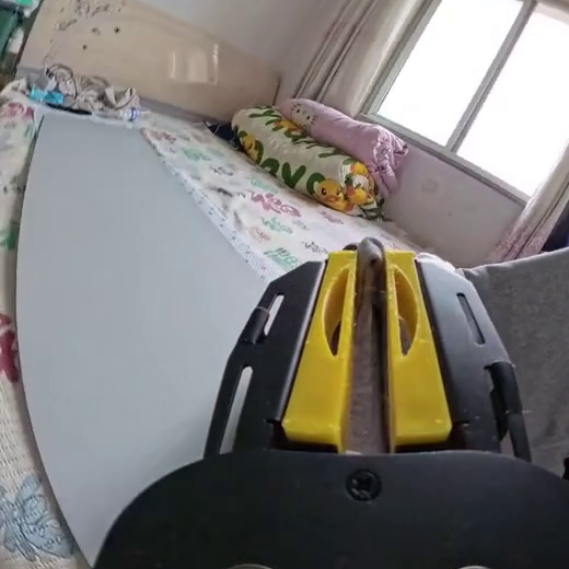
pixel x=239, y=50 camera range (m) ... 2.22
viewer distance to pixel x=254, y=8 (m) ... 2.00
camera range to pixel x=348, y=202 (m) ... 1.80
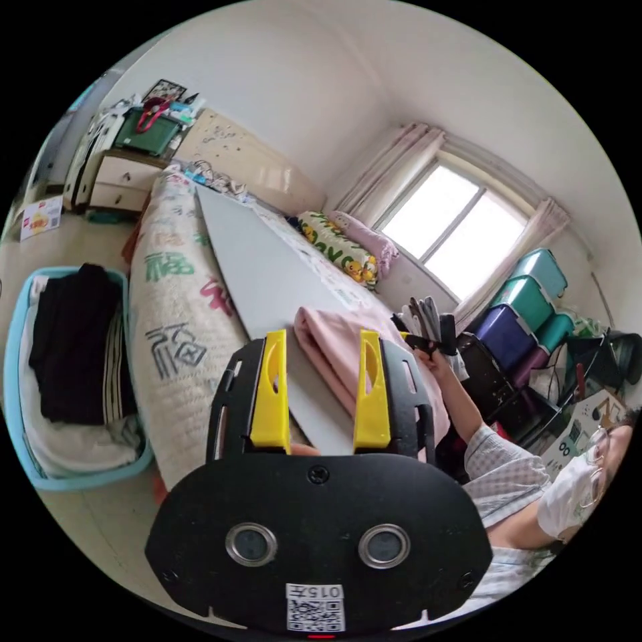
pixel x=281, y=193 camera range (m) ... 2.15
viewer distance to pixel x=313, y=394 (m) ... 0.28
camera range to pixel x=160, y=342 (m) ... 0.20
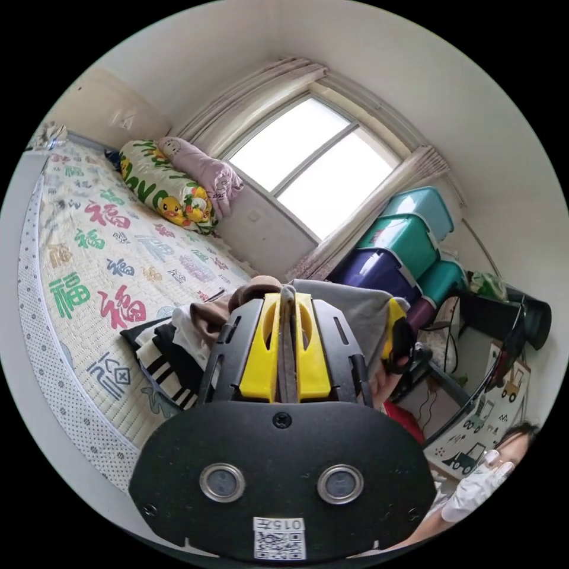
pixel x=235, y=165 camera range (m) ... 1.65
viewer distance to pixel x=197, y=245 (m) ... 1.01
camera range to pixel x=183, y=339 (m) ... 0.26
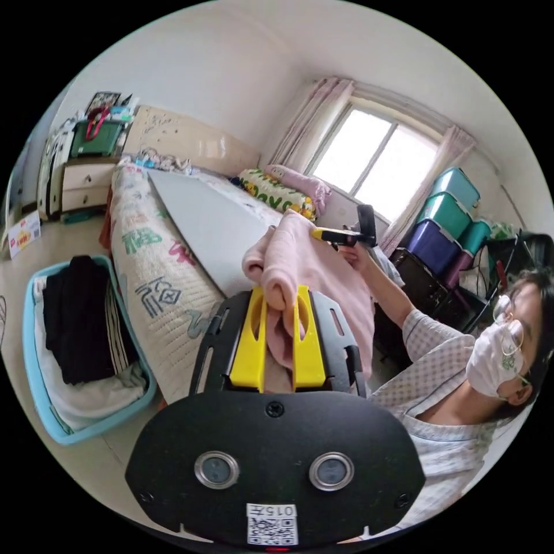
pixel x=143, y=324 camera range (m) ... 0.21
viewer distance to pixel x=307, y=166 (m) ... 2.34
camera range to pixel x=319, y=145 (m) ... 2.12
